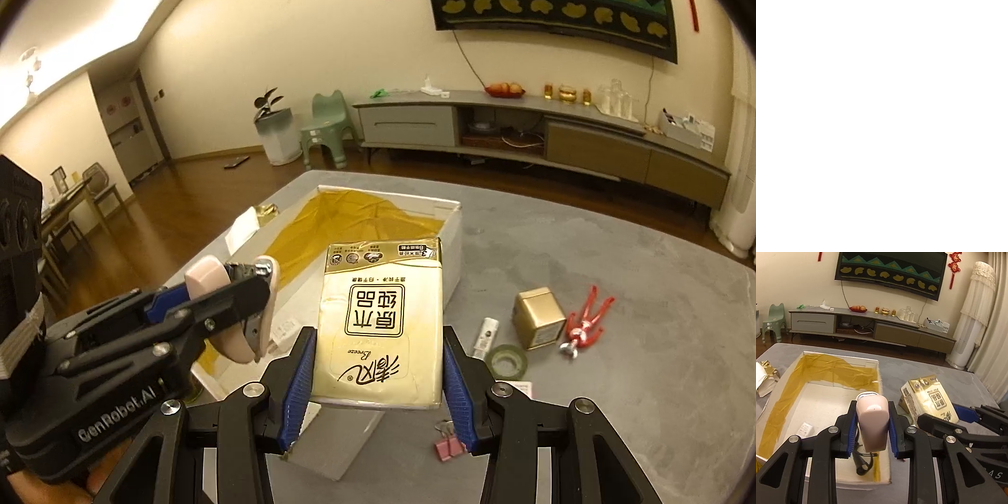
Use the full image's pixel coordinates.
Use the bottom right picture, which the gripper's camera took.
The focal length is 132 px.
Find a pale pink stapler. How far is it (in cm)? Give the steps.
Location: (872, 423)
Opposite edges: (858, 423), (890, 419)
Apparent size = √((890 - 858)² + (423 - 419)²) = 32 px
True size ≈ 2.3 cm
Depth = focal length × true size / apparent size = 132 × 2.3 / 32 = 9.5 cm
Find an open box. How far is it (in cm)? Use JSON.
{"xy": [837, 373], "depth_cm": 38.6}
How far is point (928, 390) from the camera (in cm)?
14.3
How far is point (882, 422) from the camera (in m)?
0.092
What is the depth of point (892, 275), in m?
1.328
